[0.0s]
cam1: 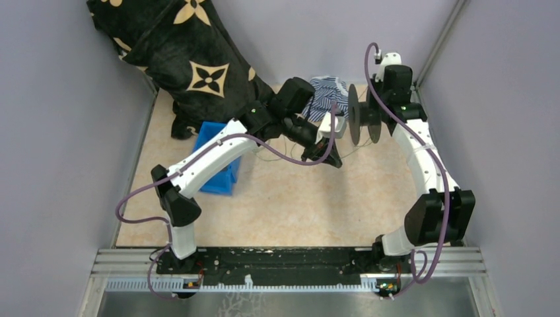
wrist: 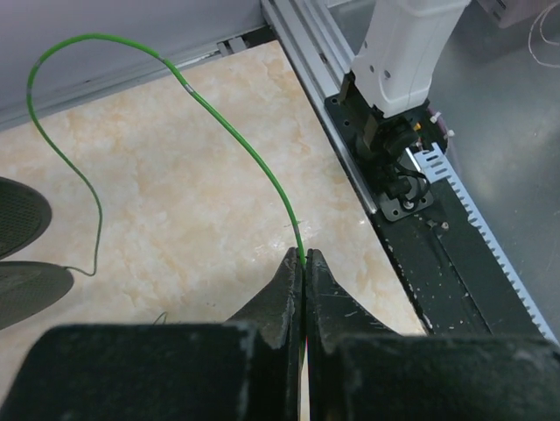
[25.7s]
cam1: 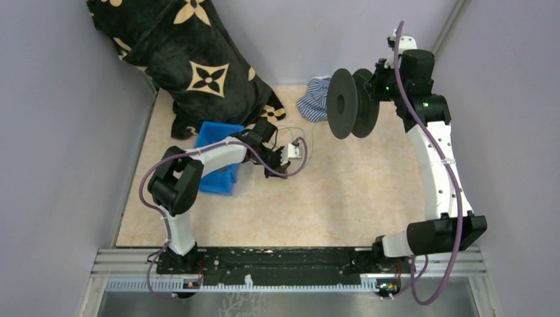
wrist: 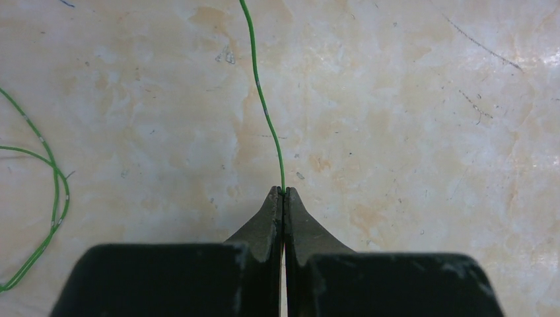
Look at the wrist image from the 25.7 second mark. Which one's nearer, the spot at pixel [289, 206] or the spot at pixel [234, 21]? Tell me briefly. Closer: the spot at pixel [289, 206]
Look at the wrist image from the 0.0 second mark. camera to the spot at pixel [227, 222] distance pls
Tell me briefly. Maybe 487 mm.
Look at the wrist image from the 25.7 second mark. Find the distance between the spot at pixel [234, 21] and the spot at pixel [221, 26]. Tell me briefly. About 9 mm.
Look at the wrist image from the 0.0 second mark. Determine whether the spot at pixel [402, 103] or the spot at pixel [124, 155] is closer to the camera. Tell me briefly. It looks like the spot at pixel [402, 103] is nearer.
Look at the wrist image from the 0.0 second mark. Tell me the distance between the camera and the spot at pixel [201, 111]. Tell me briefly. Maybe 546 mm.
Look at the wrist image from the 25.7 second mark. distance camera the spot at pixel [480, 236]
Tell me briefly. Roughly 204 mm from the viewpoint.
